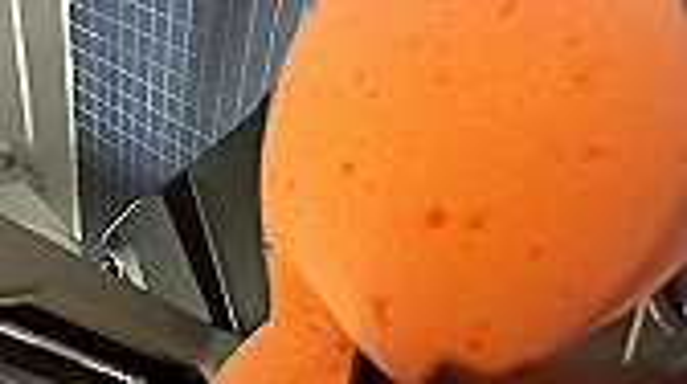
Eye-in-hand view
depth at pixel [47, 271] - 8 inches
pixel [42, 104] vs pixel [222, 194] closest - pixel [222, 194]
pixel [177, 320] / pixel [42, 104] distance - 40 inches
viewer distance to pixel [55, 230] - 33 inches
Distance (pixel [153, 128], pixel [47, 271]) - 28 inches
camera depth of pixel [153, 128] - 34 inches
